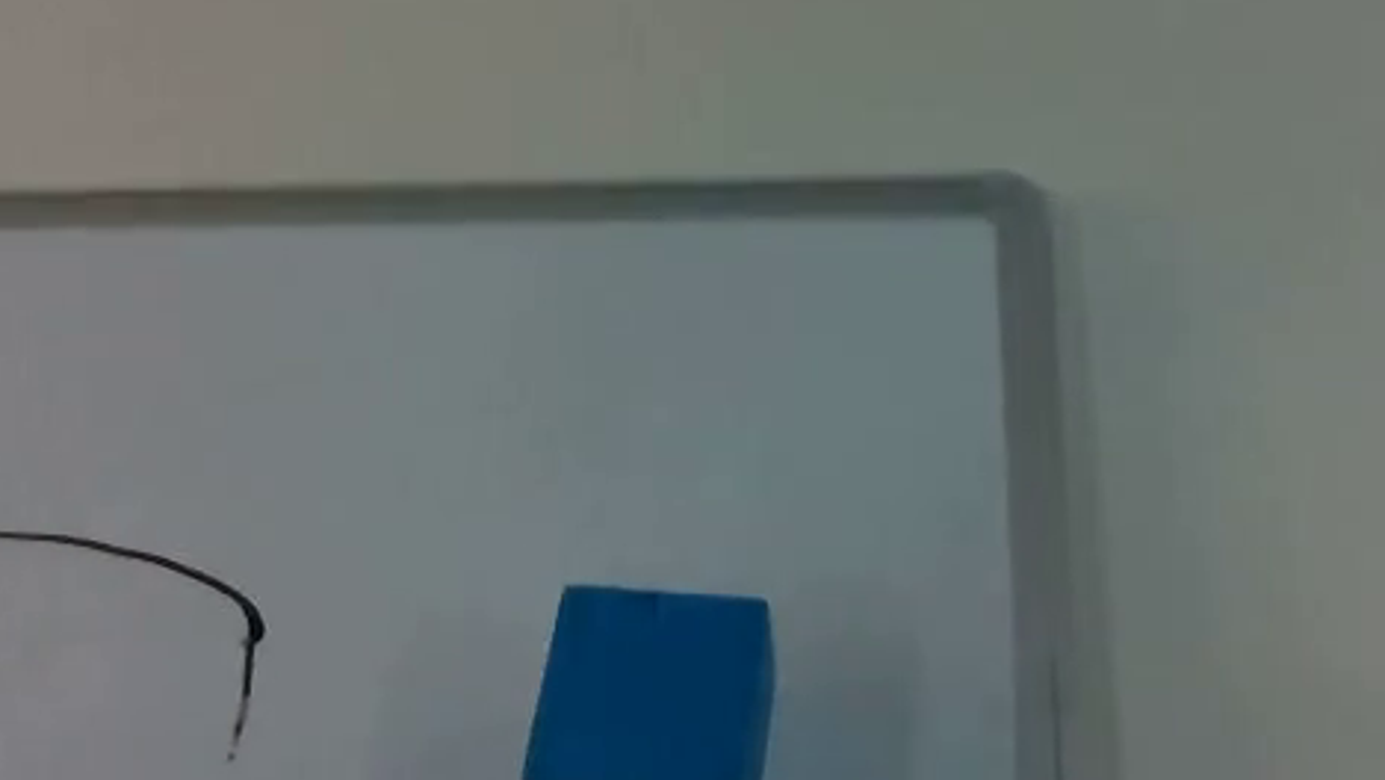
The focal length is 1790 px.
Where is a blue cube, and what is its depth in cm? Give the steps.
Position in the image: (654, 725)
Edge pixels: (534, 715), (767, 736)
Apparent size = sqrt((767 - 534)^2 + (736 - 715)^2) = 234 px
Physical size: about 5.3 cm
Distance = focal length * physical size / apparent size = 1790 * 5.3 / 234 = 40.5 cm
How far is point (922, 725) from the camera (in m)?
0.46
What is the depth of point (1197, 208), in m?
0.55
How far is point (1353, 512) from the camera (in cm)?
49.0
